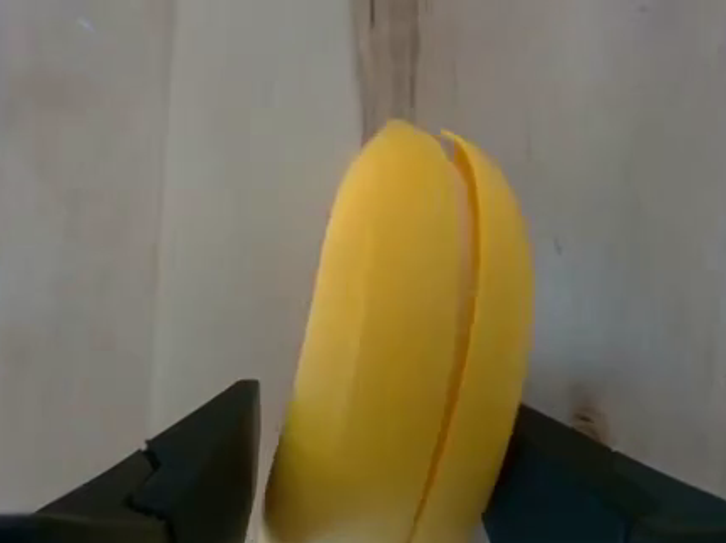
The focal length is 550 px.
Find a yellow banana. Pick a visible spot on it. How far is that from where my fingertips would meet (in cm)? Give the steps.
Where the fingertips would meet: pixel (361, 404), depth ≈ 11.0 cm
Yellow banana: pixel (412, 363), depth ≈ 7.6 cm
Forward = object depth - fingertip depth = 7.6 - 11.0 = -3.4 cm
Right of the fingertips ≈ 0.4 cm
Down from the fingertips ≈ -1.1 cm
Straight-line distance = √(forward² + right² + down²) = √((-3.4)² + 0.4² + (-1.1)²) = 3.6 cm
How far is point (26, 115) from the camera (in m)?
0.128
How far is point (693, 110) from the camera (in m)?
0.106
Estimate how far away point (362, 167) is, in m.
0.088
